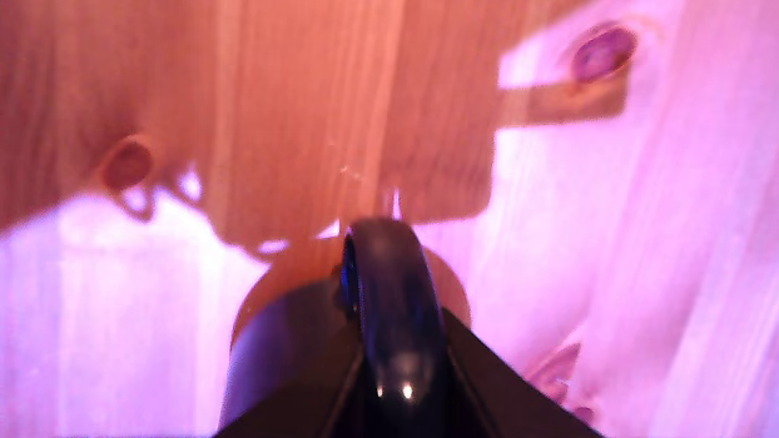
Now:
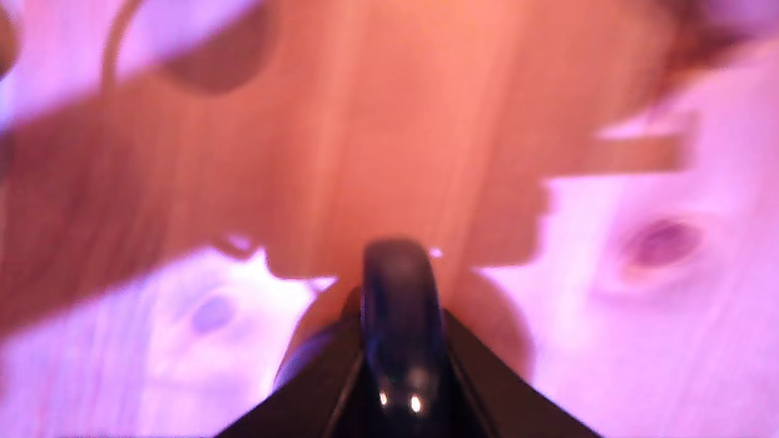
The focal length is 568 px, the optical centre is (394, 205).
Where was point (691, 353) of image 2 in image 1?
[631, 170]
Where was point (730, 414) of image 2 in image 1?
[672, 230]
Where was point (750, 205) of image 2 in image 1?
[682, 5]
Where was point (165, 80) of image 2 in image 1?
out of view
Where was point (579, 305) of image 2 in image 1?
[517, 128]
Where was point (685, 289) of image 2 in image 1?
[622, 102]
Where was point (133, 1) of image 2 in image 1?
out of view
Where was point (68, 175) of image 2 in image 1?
out of view
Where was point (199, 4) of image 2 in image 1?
out of view
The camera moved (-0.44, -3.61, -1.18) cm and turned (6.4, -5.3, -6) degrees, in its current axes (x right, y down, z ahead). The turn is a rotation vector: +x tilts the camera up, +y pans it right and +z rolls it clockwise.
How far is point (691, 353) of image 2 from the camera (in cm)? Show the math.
Match in image 1: (631, 170)
Lens distortion: small
Corrected for the turn = (631, 170) rotated by (-6.4, 5.3, 6) degrees = (695, 262)
Parallax in y = 262 − 353 = -91 px
Pixels from centre = 262 − 205 = 57 px
Depth = (focal length × move down − pixels from centre × move ahead) / parallax = (568 × (-3.61) − 57 × (-1.18)) / (-91) = (-2050.48 − (-67.26)) / (-91) = -1983.22 / (-91) = 21.8 cm
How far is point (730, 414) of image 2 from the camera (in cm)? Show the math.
Match in image 1: (672, 230)
Lens distortion: small
Corrected for the turn = (672, 230) rotated by (-6.4, 5.3, 6) degrees = (737, 331)
Parallax in y = 331 − 414 = -83 px
Pixels from centre = 331 − 205 = 126 px
Depth = (focal length × move down − pixels from centre × move ahead) / parallax = (568 × (-3.61) − 126 × (-1.18)) / (-83) = (-2050.48 − (-148.68)) / (-83) = -1901.8 / (-83) = 22.9 cm
